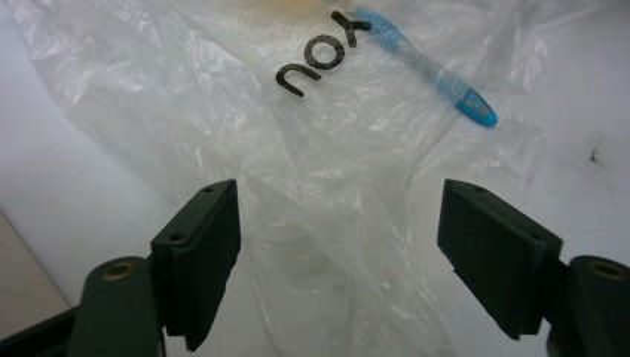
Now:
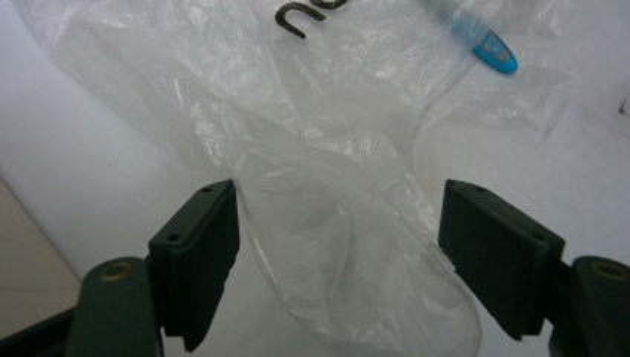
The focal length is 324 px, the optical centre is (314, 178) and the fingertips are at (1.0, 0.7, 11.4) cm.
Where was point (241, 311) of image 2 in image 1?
out of view
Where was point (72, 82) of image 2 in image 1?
[88, 139]
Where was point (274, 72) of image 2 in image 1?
[275, 132]
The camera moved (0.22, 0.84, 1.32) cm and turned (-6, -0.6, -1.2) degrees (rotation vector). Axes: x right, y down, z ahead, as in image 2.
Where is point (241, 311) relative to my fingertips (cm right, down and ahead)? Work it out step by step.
Match in image 1: out of view, so can't triangulate
Estimated depth ~ 14.7 cm
Right of the camera = (x - centre x) * depth / focal length = (241 - 314) * 14.7 / 324 = -3.3 cm
Down from the camera = (y - centre y) * depth / focal length = (311 - 178) * 14.7 / 324 = 6.0 cm
From the fingertips = (right, down, depth) - fingertips = (-3.3, 6.0, 14.7) - (1.0, 0.7, 11.4) = (-4.3, 5.3, 3.3) cm
Is that point where the fingertips would close? no
